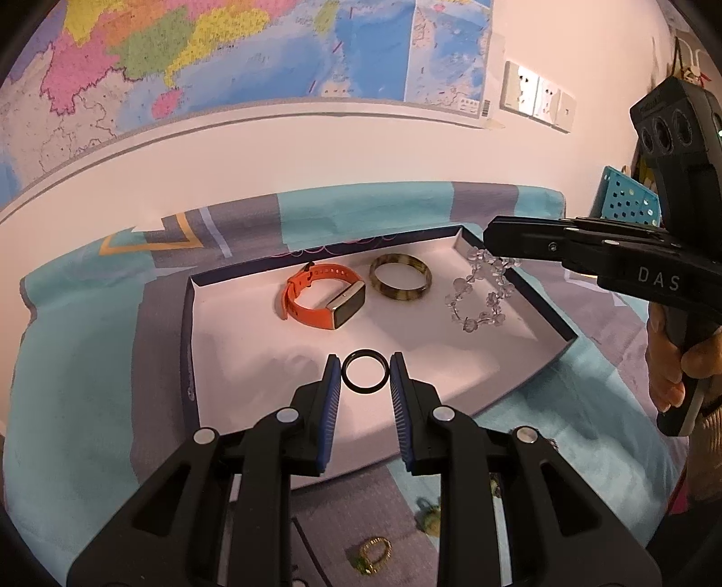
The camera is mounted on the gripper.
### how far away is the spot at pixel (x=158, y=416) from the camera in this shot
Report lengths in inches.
It's 5.6 in away.

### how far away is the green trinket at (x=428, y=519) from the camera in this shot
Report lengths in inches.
It's 4.5 in away.

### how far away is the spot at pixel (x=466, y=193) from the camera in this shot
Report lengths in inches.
It's 15.6 in away.

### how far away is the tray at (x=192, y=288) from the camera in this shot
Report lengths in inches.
It's 8.1 in away.

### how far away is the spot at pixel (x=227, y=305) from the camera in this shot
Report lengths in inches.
It's 8.8 in away.

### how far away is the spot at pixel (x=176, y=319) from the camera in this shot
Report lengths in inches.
It's 8.1 in away.

